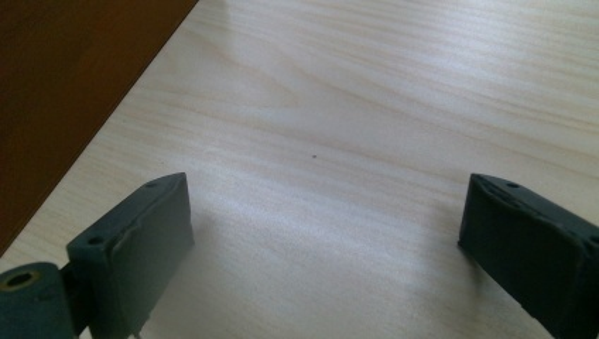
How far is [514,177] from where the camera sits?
0.116 m

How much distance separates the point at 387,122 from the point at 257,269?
0.077 m

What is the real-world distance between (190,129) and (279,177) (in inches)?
1.72

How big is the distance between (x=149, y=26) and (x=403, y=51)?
121mm

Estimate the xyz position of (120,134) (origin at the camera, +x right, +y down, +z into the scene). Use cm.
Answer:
(-7.4, -1.4, 12.7)

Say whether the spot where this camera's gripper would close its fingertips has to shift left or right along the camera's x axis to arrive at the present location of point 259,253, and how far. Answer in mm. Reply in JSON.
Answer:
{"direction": "left", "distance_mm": 22}

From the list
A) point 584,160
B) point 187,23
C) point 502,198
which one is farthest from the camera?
point 187,23

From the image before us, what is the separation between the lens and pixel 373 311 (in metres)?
0.096

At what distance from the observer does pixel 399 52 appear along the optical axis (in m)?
0.145

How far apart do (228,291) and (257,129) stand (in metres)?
0.063

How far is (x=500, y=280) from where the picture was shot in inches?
3.03

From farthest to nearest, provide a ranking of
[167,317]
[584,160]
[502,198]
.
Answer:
1. [584,160]
2. [167,317]
3. [502,198]

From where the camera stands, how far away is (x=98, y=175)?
4.68 inches

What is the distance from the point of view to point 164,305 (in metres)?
0.097

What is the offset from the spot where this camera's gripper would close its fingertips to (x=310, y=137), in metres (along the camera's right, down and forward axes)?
(-0.004, -0.019, 0.012)

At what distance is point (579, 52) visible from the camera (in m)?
0.145

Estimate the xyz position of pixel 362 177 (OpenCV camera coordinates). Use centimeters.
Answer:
(2.4, 0.3, 11.7)

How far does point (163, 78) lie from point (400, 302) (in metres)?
0.133

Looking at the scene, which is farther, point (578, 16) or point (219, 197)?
point (578, 16)

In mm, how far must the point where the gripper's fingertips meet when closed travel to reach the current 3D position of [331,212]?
10

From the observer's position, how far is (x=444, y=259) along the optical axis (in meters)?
0.103

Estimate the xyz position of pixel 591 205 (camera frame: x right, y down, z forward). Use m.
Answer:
(0.106, 0.013, 0.111)

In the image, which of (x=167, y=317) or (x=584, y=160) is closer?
(x=167, y=317)

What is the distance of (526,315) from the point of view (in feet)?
0.311

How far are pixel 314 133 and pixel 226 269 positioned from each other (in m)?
0.061

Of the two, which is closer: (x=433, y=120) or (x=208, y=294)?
(x=208, y=294)

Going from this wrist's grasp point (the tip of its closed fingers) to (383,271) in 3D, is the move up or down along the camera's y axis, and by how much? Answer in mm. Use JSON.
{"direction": "down", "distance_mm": 27}
